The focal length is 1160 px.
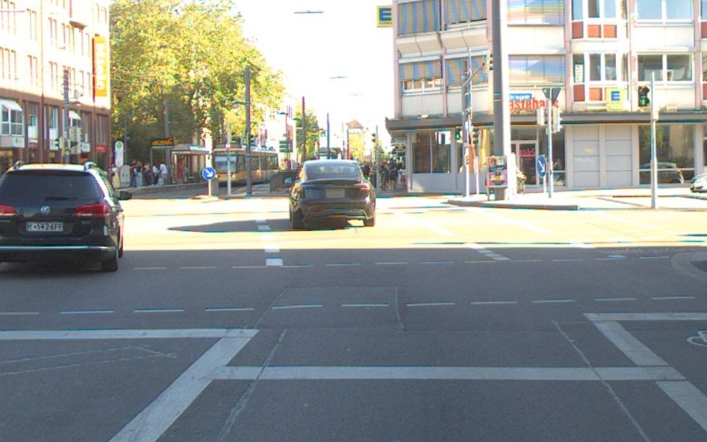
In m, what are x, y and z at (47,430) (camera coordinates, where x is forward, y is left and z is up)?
(6.58, 1.64, -1.08)

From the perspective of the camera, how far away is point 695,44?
189 ft

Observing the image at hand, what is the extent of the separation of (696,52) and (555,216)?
33305mm

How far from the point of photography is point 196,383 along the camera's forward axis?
7.86 meters

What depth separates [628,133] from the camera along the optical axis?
57.7 metres

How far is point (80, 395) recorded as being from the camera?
297 inches

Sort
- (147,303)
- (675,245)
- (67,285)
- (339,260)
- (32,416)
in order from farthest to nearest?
1. (675,245)
2. (339,260)
3. (67,285)
4. (147,303)
5. (32,416)

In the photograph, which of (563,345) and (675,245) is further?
(675,245)

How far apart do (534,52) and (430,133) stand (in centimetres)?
731

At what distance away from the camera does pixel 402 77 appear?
61.4 m

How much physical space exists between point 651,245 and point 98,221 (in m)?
9.45

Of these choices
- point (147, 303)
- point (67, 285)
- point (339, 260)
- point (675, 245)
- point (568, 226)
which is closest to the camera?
point (147, 303)

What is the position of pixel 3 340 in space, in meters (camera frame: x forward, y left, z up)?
(9.78, 2.80, -0.91)

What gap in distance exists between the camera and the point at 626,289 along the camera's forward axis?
13134 millimetres

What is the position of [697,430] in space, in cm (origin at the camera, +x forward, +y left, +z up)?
(628, -189, -110)

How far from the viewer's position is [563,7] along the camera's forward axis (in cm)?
5704

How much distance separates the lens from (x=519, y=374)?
26.5 feet

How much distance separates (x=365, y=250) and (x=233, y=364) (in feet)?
37.4

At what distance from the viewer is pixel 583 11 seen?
5692 cm

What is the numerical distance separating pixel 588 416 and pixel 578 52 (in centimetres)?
5221

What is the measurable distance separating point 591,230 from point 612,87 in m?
35.3

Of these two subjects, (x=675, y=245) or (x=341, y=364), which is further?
(x=675, y=245)

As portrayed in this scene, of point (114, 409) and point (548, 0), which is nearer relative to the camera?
point (114, 409)
